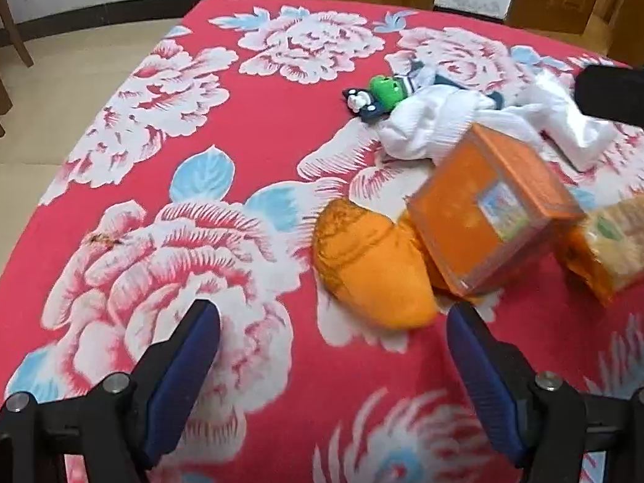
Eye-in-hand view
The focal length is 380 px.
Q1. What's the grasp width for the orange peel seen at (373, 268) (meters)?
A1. 0.040

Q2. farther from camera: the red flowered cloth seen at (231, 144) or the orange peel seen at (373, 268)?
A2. red flowered cloth

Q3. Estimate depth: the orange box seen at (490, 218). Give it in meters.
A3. 0.116

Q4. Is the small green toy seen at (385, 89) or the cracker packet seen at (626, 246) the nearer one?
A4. cracker packet

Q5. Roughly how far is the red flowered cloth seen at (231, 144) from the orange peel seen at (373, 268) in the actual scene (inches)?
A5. 4.3

